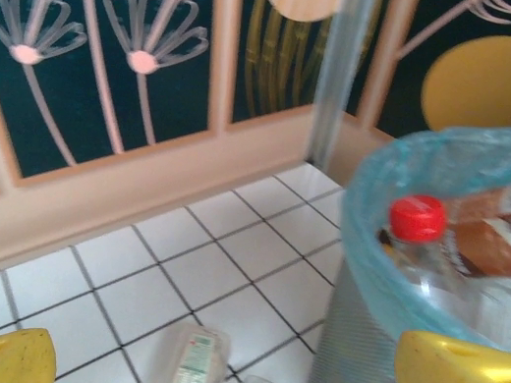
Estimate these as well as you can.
Determine if the end effector, advanced 9 centimetres along its pointing direction, would still be short of the light-blue liner @ (373, 264). Write 1 for yes and 0 for no. -> 1
How big is the sideways gap from the hand to the light-blue liner @ (373, 264), and which way? A rough figure will do. Tell me briefly. -> Approximately 9 centimetres to the right.
